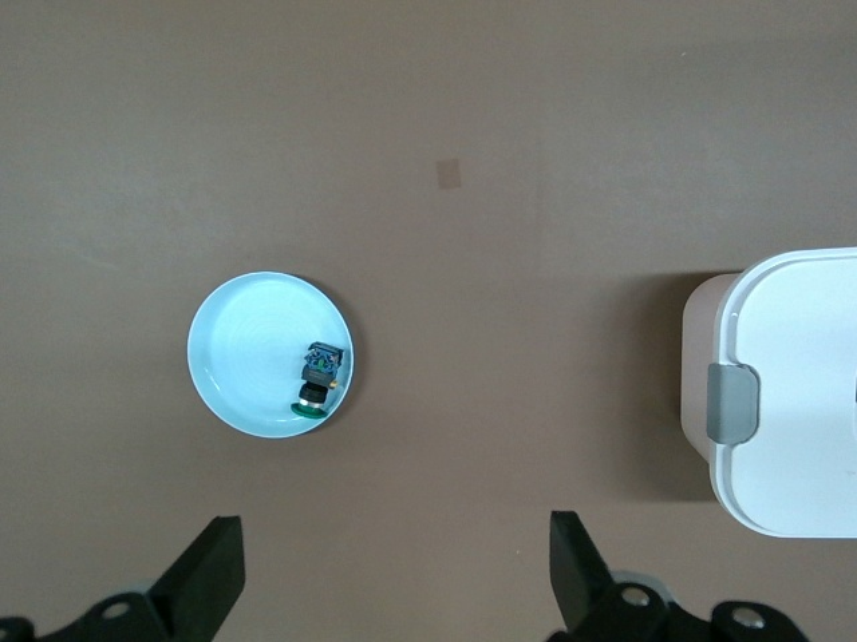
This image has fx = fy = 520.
the grey latch near [734, 404] long side ... 6 cm
the plate near [241, 348] real width ... 19 cm
camera depth of the switch near [319, 381] ... 55 cm
depth to the grey latch near [734, 404] ... 41 cm
